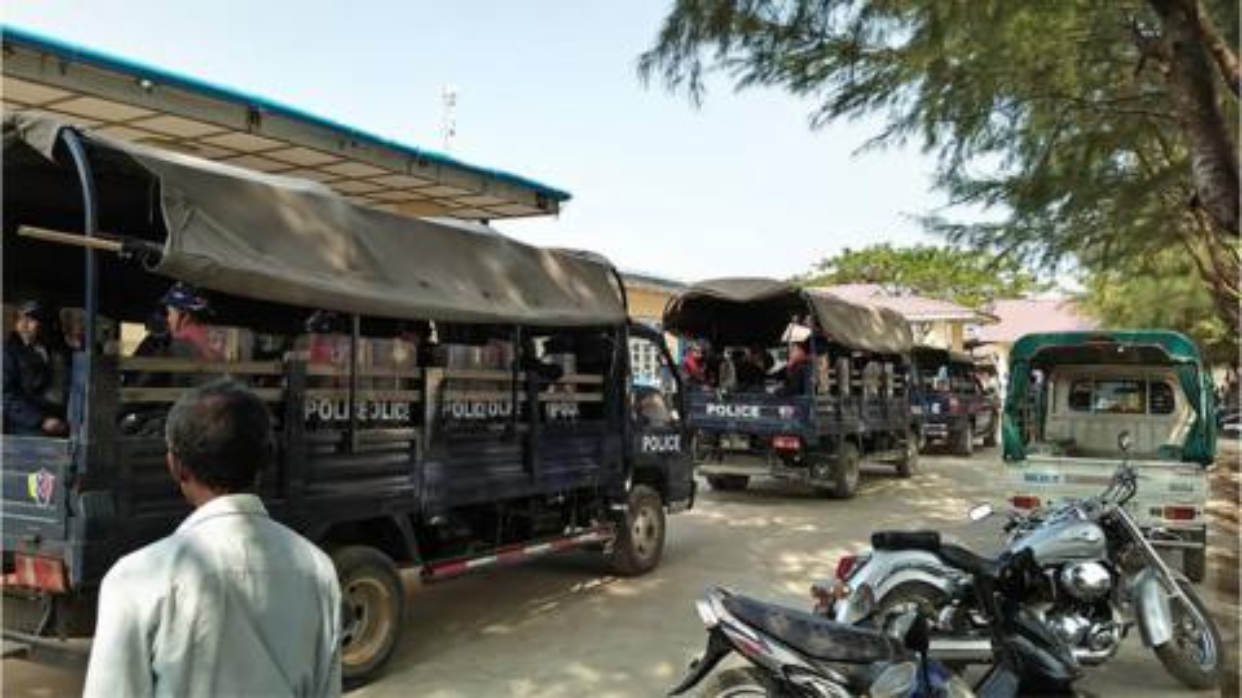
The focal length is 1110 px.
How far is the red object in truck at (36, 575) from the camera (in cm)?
477.9
